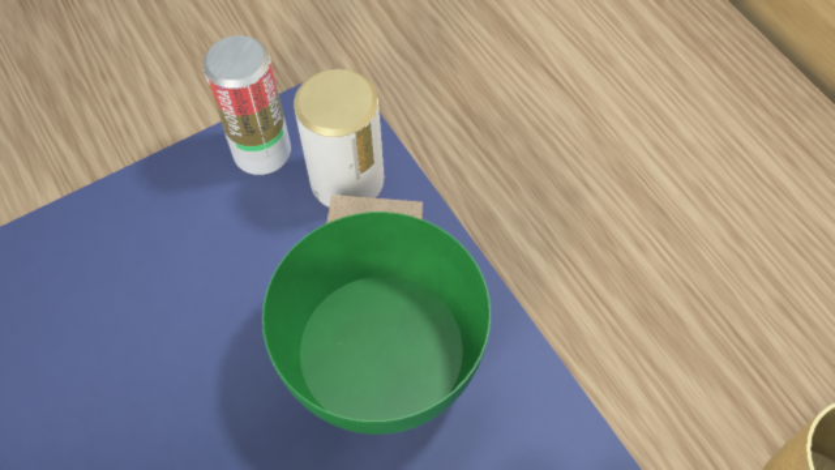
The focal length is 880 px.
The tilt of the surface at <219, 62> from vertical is 90°.
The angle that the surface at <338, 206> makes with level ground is 0°.
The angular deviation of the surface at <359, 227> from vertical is 4°.
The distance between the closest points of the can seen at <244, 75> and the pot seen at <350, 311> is 4.5 inches.
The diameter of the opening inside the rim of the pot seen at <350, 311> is 6.5 inches.
